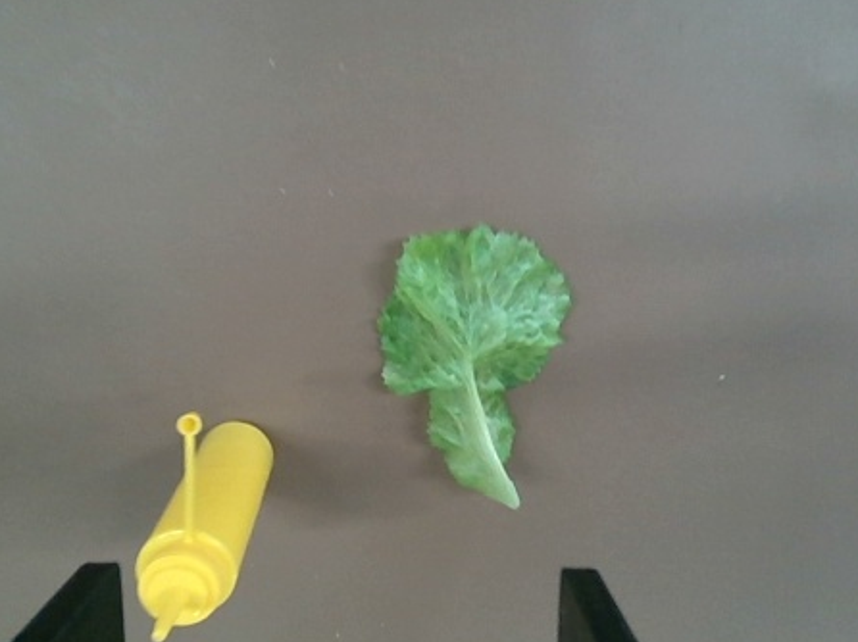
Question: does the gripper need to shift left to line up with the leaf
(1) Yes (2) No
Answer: (2)

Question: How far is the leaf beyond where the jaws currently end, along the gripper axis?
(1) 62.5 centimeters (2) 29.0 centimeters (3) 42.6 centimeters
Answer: (2)

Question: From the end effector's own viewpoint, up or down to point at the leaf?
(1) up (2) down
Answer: (1)

